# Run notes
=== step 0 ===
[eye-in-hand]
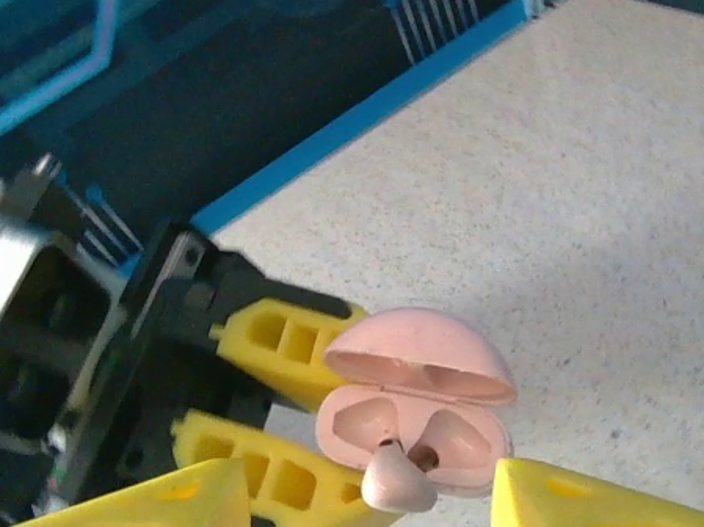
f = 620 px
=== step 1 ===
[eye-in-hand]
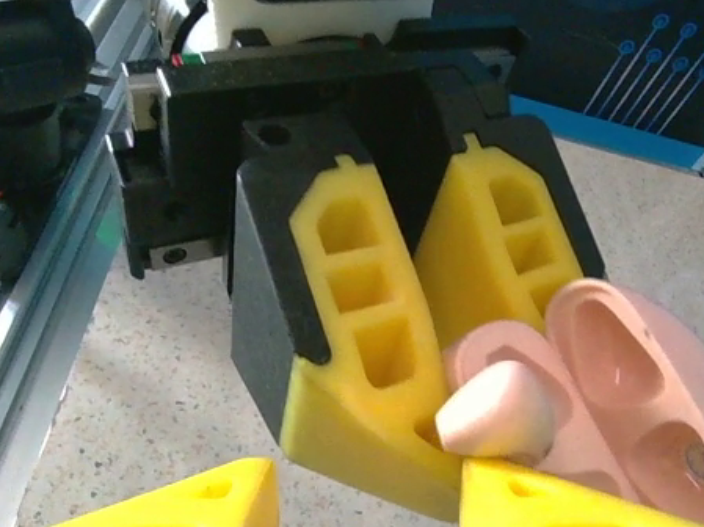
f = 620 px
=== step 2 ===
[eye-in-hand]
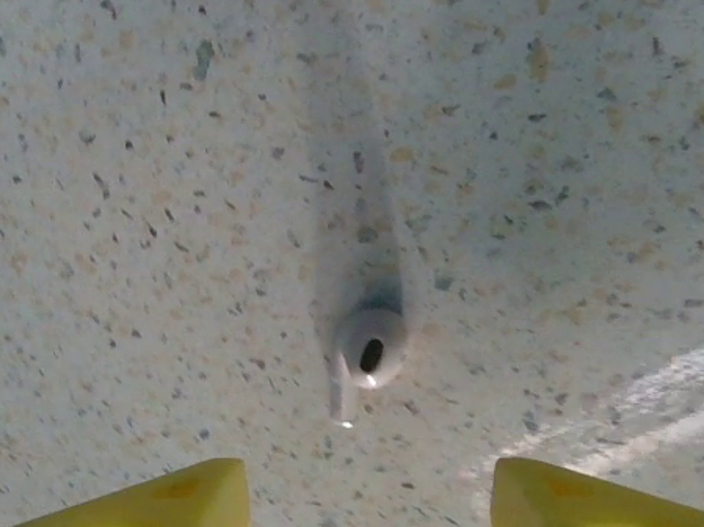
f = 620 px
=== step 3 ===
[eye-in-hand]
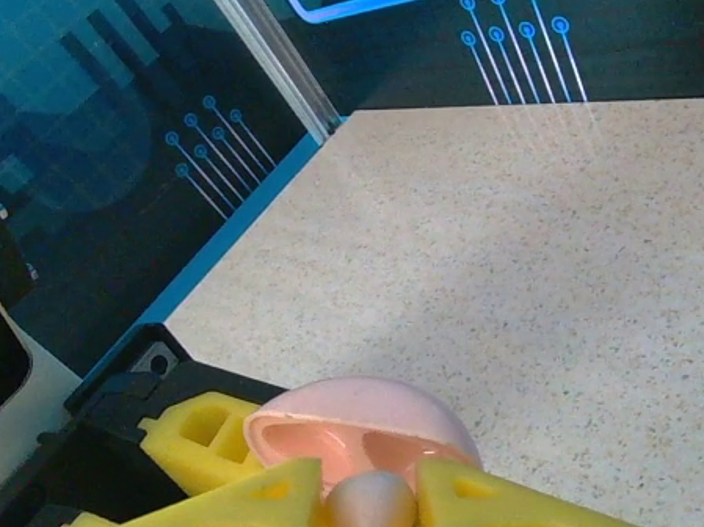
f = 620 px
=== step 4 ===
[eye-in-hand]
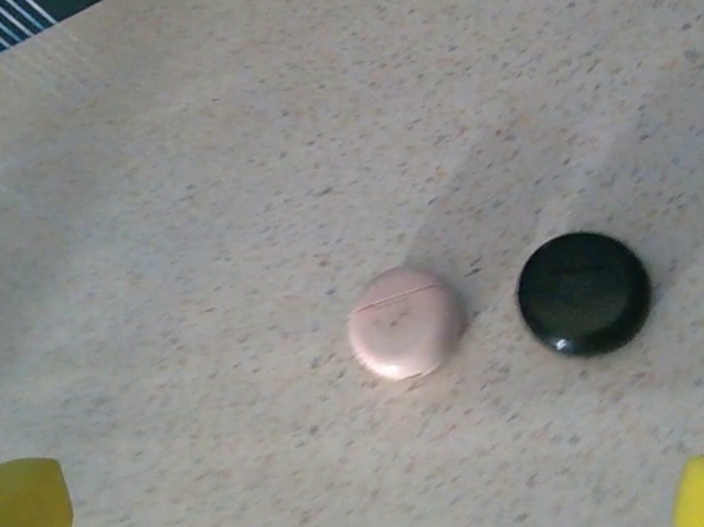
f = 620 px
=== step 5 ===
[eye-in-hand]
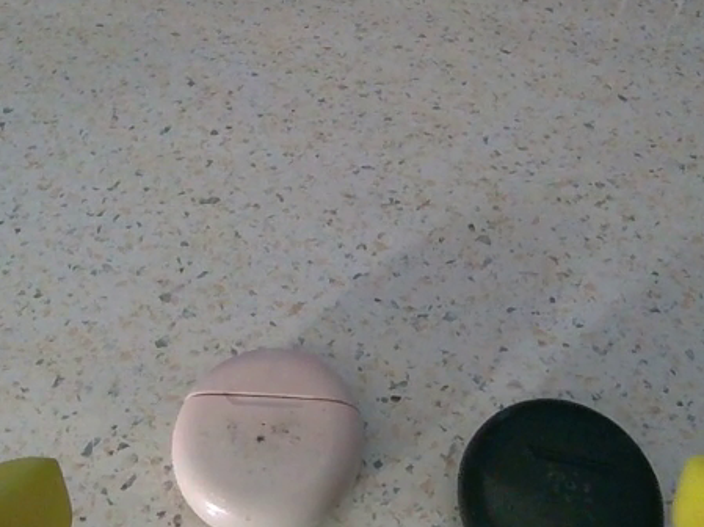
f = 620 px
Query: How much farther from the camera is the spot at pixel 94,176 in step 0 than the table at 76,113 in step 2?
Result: 0.578 metres
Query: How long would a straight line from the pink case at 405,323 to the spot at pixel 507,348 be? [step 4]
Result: 0.043 metres
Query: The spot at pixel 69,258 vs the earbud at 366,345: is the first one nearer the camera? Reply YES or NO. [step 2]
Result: NO
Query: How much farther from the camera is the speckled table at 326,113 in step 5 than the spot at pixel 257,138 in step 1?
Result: 0.148 metres
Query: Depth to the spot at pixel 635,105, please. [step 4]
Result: 0.267 metres
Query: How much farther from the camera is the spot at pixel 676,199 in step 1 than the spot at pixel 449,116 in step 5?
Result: 0.442 metres
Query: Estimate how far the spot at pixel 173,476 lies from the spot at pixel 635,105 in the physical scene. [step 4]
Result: 0.280 metres
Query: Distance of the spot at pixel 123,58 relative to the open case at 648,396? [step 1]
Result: 0.601 metres
